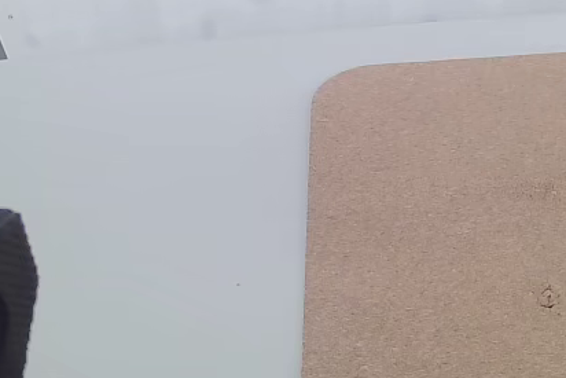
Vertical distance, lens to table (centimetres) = 32
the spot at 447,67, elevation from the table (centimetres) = 0
